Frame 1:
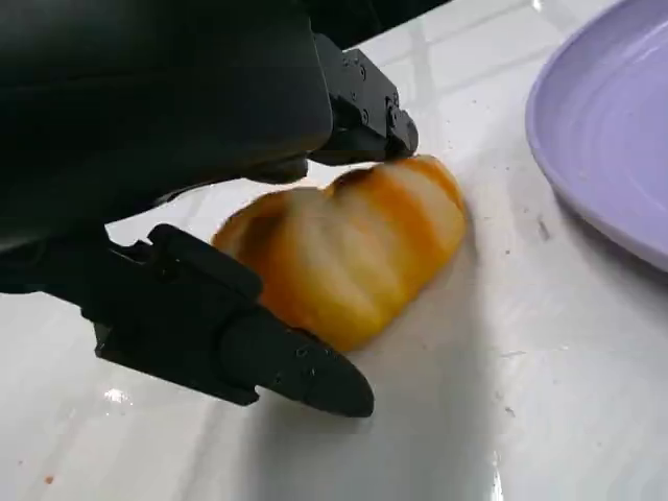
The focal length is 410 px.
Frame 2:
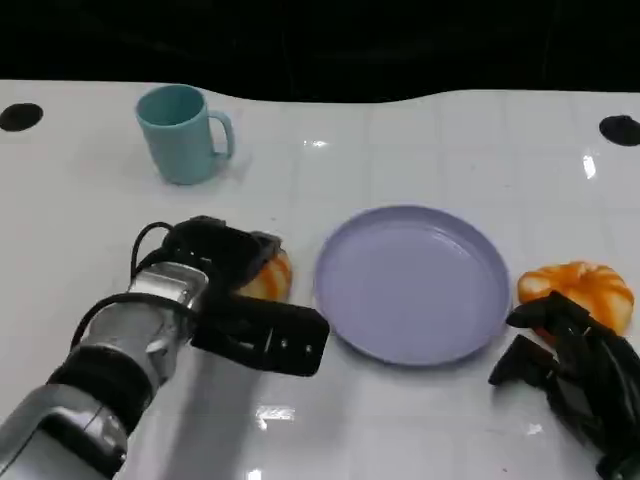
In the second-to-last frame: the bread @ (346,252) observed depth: 0.13 metres.
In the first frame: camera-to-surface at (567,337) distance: 0.12 metres.
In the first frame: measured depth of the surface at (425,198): 0.14 metres.
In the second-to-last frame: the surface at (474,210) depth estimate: 0.17 metres.
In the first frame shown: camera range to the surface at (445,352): 0.13 metres.
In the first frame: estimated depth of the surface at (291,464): 0.13 metres.
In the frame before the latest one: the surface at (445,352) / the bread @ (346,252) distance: 0.05 metres.
